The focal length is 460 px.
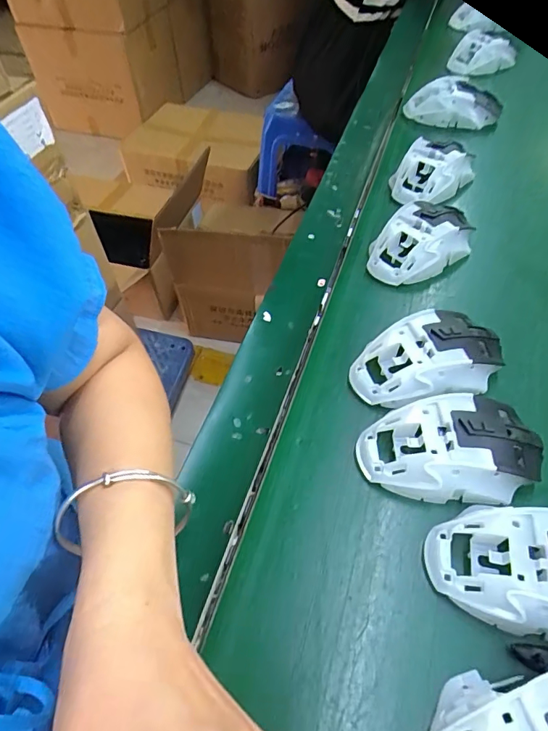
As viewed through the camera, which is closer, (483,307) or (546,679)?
(546,679)

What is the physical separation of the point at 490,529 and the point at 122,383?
232mm

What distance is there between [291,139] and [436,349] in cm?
112.6

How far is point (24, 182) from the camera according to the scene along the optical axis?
0.198 meters

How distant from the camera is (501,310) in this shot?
39.5cm

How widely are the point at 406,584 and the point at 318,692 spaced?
75 millimetres

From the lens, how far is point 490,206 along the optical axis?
1.610 feet

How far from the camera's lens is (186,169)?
1.441 meters

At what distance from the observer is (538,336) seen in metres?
0.377

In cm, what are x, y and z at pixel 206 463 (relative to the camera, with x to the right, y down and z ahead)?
(-4.6, 6.6, 31.3)

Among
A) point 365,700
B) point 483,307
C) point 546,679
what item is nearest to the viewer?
point 546,679

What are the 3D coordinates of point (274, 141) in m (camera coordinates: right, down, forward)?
(0.001, -0.620, 1.277)

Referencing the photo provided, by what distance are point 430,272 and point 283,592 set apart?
29.2 cm

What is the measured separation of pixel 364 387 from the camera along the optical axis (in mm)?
341

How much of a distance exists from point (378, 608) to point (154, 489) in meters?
0.145

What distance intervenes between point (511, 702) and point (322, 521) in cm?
12.7

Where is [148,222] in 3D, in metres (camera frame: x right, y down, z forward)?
(-0.347, -0.397, 1.279)

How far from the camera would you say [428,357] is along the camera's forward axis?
325 mm

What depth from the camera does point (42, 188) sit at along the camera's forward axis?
202 mm

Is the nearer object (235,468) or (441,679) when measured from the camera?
(441,679)

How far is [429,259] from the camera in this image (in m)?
0.404

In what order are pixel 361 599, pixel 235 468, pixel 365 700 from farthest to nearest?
1. pixel 235 468
2. pixel 361 599
3. pixel 365 700
